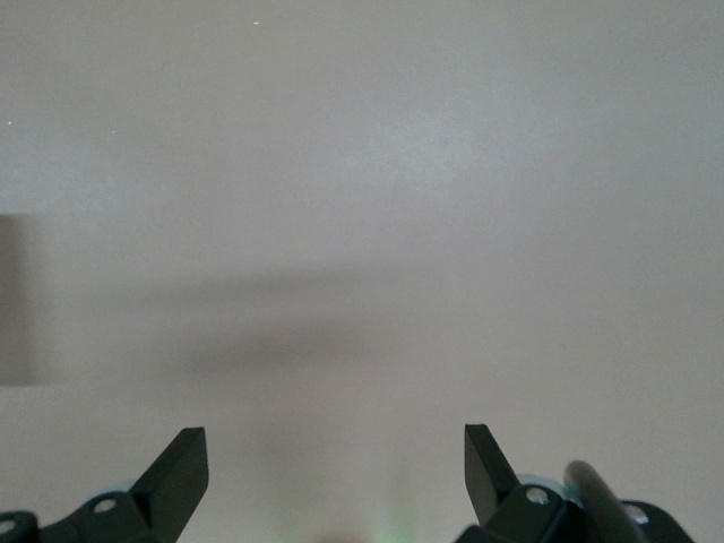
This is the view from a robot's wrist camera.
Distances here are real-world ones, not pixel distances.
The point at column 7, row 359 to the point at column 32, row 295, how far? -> 4.2 inches.
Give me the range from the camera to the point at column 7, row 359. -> 25.2 inches.
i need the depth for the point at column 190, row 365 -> 25.3 inches.
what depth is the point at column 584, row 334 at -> 25.0 inches.
